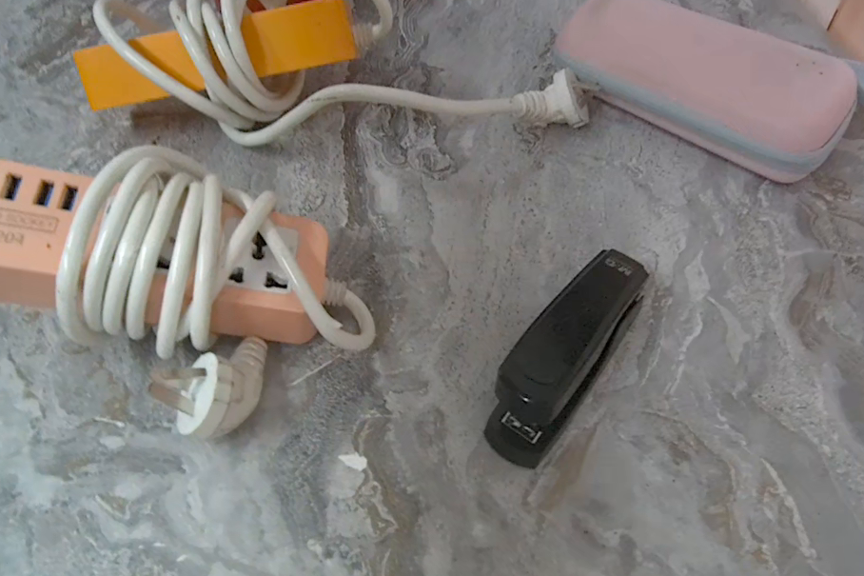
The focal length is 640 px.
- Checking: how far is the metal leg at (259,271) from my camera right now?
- can't see any metal leg
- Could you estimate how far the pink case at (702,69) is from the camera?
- ~37.1 centimetres
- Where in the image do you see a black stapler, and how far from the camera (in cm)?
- (568,355), 26.3 centimetres
